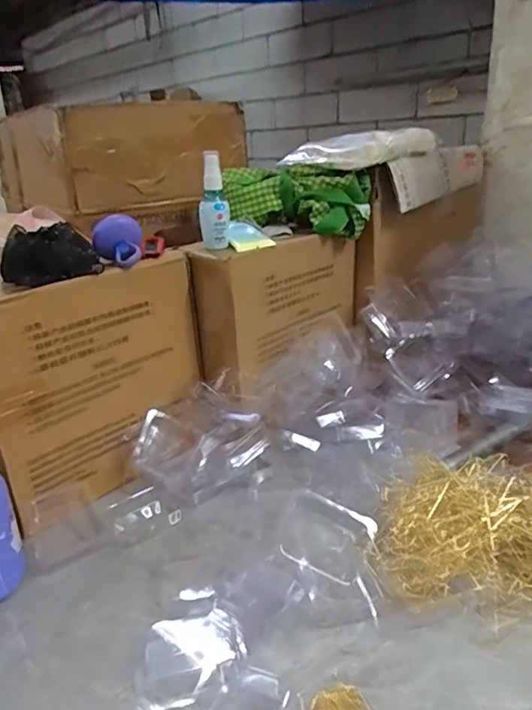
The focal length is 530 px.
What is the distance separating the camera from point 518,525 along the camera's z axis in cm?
51.1

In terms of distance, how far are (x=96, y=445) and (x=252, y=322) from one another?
0.835 feet

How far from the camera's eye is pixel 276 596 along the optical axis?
0.492 m

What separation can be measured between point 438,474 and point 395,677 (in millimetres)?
190

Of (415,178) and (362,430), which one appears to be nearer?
(362,430)

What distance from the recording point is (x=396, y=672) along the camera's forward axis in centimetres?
43.0

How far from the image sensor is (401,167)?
81.8cm

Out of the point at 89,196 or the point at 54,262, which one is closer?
the point at 54,262

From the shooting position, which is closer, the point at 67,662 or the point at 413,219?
the point at 67,662

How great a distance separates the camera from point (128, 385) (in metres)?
0.672

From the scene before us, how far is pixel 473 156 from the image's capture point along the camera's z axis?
94.5 cm

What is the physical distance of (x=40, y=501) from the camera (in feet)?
1.996

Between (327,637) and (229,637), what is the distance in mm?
85

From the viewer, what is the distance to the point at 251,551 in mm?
546

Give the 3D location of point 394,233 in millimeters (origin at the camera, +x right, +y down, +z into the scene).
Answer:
(213, -201, 883)

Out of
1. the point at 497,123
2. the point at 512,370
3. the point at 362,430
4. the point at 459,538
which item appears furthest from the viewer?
the point at 497,123

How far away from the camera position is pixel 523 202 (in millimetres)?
1012

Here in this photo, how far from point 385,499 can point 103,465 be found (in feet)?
1.146

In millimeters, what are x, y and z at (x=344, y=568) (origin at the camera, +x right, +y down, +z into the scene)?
(76, 208, 519)

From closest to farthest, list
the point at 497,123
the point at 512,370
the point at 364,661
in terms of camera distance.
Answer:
the point at 364,661 < the point at 512,370 < the point at 497,123

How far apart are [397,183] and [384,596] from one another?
22.87 inches

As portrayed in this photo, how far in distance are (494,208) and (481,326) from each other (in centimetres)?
32.3

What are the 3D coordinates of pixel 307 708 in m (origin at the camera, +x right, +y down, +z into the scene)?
(0.032, 0.268, 0.405)
